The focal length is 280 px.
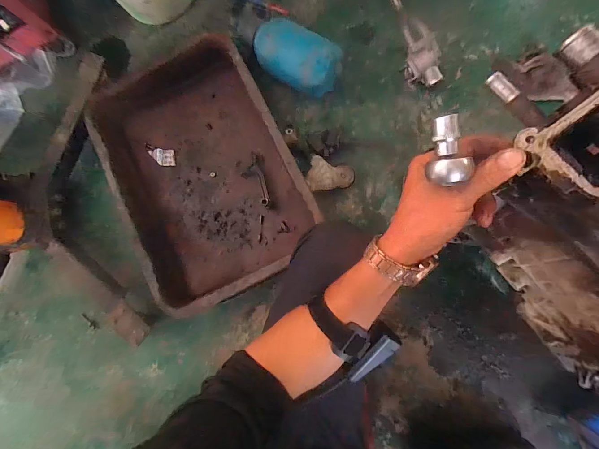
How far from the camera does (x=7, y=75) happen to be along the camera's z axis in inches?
32.53

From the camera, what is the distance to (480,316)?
26.31 inches

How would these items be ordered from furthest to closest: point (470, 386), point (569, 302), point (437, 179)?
point (470, 386)
point (569, 302)
point (437, 179)

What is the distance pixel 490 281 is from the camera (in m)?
0.668

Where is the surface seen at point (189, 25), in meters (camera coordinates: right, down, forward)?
(-0.339, -0.612, 0.871)

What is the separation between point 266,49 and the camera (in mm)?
712

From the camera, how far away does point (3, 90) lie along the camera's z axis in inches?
33.25

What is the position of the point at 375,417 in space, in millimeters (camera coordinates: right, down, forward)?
(178, 450, 659)

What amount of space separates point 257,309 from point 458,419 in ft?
1.713

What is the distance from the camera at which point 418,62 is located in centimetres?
68.7

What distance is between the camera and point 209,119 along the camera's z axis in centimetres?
80.6

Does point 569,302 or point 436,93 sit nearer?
point 569,302

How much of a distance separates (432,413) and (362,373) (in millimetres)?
477

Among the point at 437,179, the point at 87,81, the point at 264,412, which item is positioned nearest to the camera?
the point at 437,179

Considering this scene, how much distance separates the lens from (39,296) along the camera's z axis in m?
0.788

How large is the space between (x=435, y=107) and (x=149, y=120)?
782 millimetres

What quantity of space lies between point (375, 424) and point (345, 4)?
3.707ft

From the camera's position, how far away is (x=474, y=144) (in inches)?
9.38

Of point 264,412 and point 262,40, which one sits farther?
point 262,40

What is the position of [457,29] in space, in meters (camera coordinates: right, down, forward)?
(0.420, -0.521, 0.755)

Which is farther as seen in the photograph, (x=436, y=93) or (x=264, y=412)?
(x=436, y=93)

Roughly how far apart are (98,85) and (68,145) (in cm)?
18.2

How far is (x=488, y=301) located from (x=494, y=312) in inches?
1.09
